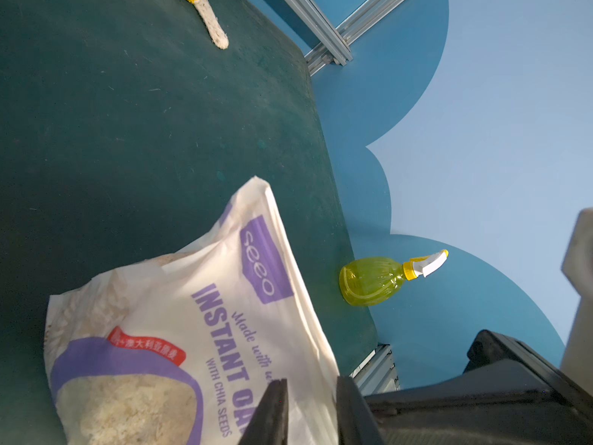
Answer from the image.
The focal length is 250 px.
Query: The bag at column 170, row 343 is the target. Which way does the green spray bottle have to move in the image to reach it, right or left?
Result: left
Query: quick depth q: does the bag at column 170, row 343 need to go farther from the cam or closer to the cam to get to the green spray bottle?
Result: farther
